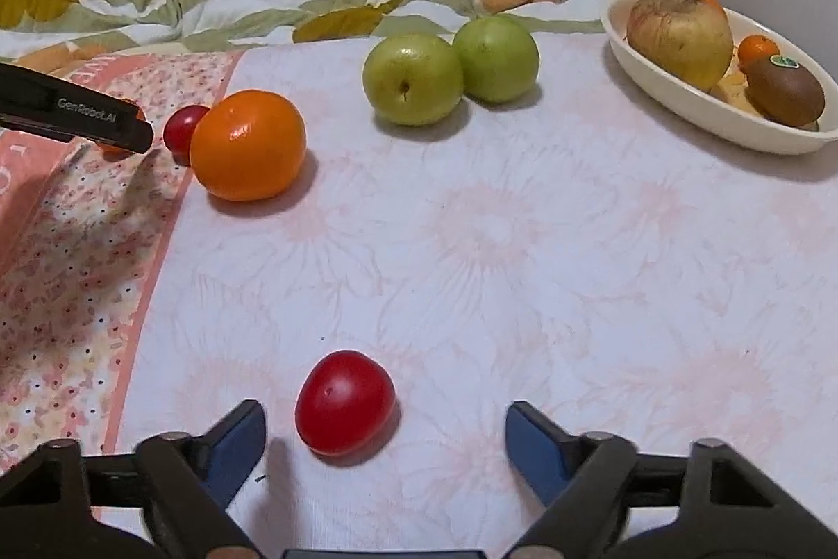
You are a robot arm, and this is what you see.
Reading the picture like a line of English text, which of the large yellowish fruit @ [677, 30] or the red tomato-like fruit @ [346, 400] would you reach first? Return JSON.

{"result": "the red tomato-like fruit"}

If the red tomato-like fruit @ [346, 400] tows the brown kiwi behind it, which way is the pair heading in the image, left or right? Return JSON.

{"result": "left"}

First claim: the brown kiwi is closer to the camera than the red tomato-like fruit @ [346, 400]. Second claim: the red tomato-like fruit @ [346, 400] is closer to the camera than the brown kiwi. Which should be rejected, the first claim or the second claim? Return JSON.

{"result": "the first claim"}

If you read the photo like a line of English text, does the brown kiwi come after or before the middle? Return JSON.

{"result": "after"}

